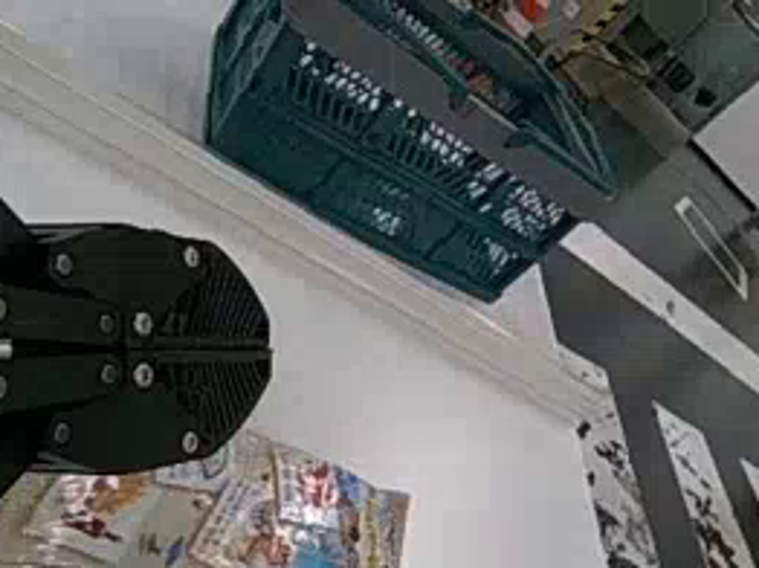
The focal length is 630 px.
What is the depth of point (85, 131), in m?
0.371
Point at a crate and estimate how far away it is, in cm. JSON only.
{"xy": [308, 123], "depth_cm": 43.3}
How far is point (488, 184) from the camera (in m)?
0.514
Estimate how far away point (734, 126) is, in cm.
889.4
